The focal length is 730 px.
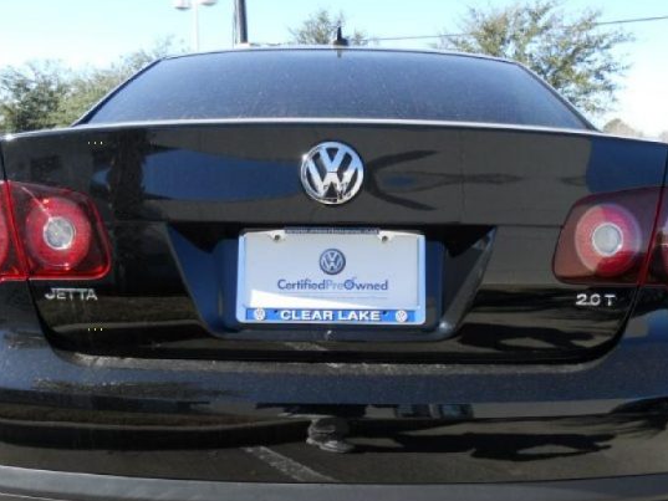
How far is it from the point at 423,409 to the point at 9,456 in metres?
0.88

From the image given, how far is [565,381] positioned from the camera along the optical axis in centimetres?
149

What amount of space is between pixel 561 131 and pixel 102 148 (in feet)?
3.27

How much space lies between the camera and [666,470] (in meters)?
1.53

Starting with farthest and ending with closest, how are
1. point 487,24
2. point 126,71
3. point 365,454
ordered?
1. point 126,71
2. point 487,24
3. point 365,454

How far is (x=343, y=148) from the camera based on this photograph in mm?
1525

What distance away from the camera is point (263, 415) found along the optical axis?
1453 mm

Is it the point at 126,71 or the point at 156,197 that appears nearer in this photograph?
the point at 156,197

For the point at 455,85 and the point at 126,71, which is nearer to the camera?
the point at 455,85

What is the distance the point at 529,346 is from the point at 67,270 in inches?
39.1

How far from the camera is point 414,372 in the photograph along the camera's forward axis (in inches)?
58.8

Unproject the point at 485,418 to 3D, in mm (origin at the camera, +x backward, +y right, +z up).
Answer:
(-1454, 306, -338)

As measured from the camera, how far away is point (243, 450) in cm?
146

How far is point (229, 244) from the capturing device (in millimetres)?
1531

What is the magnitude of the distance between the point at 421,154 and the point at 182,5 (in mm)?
20297

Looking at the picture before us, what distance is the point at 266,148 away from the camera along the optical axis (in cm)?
153

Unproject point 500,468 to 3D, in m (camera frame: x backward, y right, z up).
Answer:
(-1.46, 0.34, -0.44)

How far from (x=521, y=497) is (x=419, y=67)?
163cm

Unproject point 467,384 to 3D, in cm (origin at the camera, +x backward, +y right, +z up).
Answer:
(-147, 27, -27)

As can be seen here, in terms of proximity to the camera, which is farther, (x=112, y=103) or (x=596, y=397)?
(x=112, y=103)

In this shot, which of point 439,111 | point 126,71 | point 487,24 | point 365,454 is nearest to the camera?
point 365,454

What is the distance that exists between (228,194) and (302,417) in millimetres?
482

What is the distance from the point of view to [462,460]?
1453 millimetres
